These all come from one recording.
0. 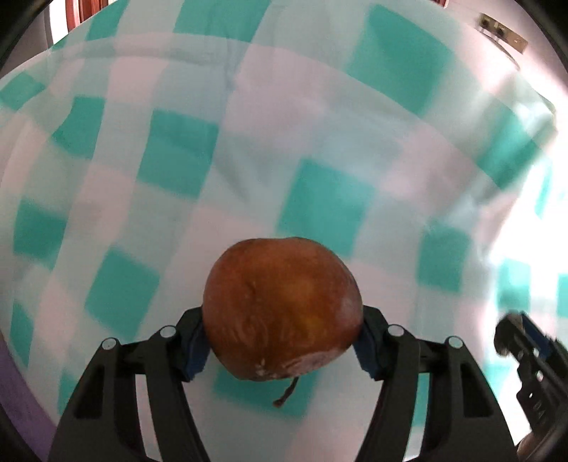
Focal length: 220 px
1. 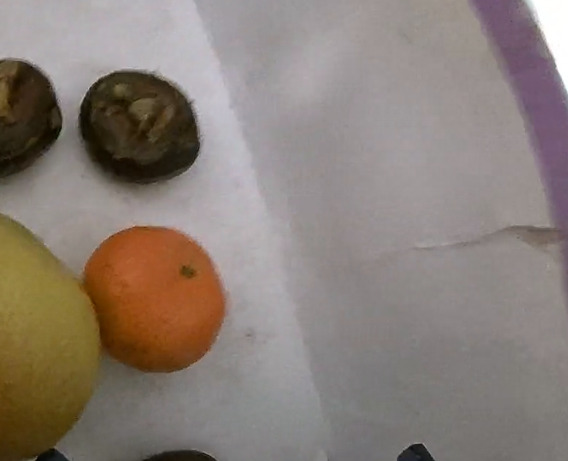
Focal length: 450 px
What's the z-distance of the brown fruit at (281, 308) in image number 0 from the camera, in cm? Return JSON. {"result_cm": 6.7}
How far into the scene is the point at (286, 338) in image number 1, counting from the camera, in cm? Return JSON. {"result_cm": 20.3}
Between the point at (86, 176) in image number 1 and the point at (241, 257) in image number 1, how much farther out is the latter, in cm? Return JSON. {"result_cm": 3.2}
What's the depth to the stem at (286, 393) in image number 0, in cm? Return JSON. {"result_cm": 10.1}
